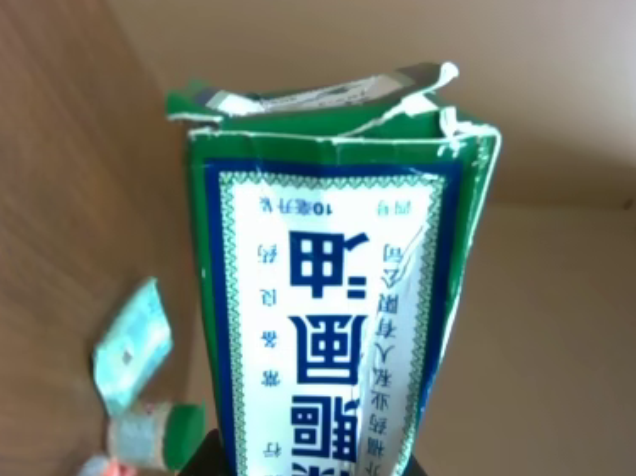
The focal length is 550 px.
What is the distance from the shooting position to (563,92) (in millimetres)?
577

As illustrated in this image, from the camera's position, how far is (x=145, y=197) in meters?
0.614

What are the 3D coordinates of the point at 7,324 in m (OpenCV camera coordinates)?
(-0.217, 0.061, 0.376)

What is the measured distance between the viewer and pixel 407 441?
69 millimetres

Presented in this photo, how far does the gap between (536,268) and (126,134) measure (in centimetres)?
59.6

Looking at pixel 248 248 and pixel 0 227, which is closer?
pixel 248 248

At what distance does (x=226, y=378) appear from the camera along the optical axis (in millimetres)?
66

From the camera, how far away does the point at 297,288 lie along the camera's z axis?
6.2cm

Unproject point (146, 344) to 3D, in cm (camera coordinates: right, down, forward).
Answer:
(-19.0, 11.9, 60.3)

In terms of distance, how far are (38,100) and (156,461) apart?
33.8cm

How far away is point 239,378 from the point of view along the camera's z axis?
0.217 ft

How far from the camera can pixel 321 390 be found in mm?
66

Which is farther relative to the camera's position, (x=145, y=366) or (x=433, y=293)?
(x=145, y=366)

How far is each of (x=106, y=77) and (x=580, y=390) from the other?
715 millimetres

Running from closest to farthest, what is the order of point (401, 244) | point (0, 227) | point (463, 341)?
point (401, 244), point (0, 227), point (463, 341)

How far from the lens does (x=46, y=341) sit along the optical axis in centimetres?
42.7

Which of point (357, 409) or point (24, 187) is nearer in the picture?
point (357, 409)

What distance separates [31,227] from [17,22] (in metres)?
0.144

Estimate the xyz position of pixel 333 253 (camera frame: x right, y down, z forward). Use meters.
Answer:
(0.002, 0.002, 0.060)

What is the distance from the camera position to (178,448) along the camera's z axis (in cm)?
51.3

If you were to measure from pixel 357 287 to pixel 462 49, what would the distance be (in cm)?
51.7

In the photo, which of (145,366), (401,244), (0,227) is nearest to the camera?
(401,244)
